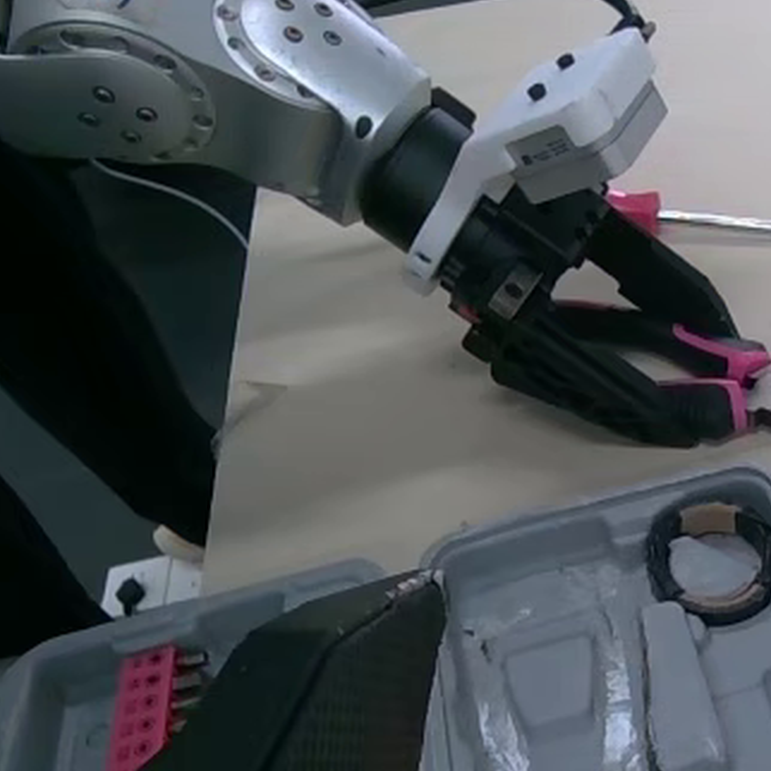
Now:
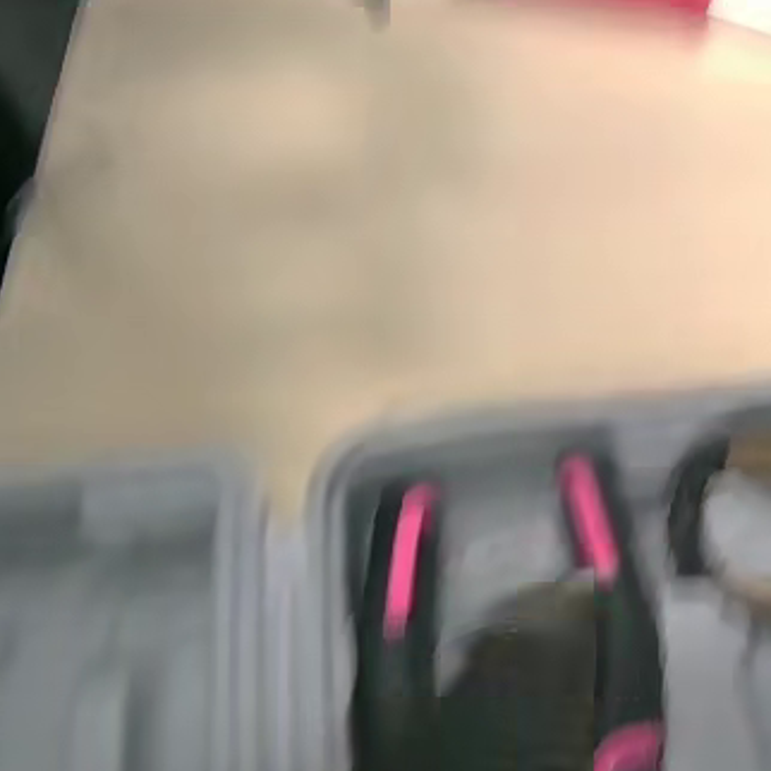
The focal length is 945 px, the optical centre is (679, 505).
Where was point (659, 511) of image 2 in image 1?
[640, 566]
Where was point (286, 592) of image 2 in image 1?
hidden
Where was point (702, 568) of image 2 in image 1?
[669, 596]
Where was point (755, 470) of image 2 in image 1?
[702, 534]
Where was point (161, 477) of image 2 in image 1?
[327, 579]
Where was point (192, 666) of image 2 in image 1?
hidden
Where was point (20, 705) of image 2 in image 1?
hidden
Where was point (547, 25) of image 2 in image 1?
hidden
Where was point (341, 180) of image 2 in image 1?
[416, 388]
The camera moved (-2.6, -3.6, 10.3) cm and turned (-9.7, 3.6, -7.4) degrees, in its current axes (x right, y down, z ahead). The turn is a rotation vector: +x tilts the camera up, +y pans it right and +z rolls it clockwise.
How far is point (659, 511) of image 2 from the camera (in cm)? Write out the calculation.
Match in image 1: (640, 566)
Lens distortion: small
Corrected for the turn = (640, 566) rotated by (9.7, -3.6, 7.4) degrees = (583, 396)
Shift in y = 396 - 511 = -115 px
Pixels from centre = 396 - 505 = -109 px
Depth = (focal length · move down - pixels from centre · move ahead) / shift = (945 · (-3.6) - (-109) · 10.3) / (-115) = (-3402 - (-1122.7)) / (-115) = -2279.3 / (-115) = 19.8 cm
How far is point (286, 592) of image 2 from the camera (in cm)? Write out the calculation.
Match in image 1: hidden, so can't triangulate
Depth ≈ 17.9 cm
